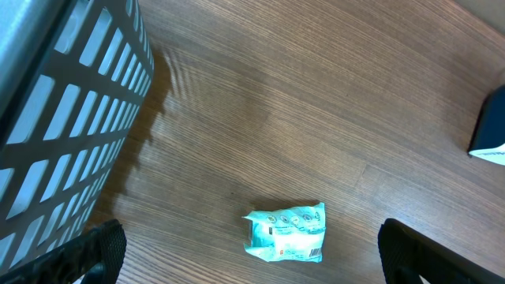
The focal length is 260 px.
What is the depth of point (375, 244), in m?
0.378
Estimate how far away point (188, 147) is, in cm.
33.0
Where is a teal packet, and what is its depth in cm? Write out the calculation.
Pixel: (286, 231)
Opposite edges: (249, 234), (324, 232)
Span in the image = √((324 − 249)² + (234 − 232)²) = 75 px
Real span ≈ 9.8 cm
Depth = focal length × real span / span in the image = 260 × 9.8 / 75 = 34.0 cm
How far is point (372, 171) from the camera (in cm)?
37.2
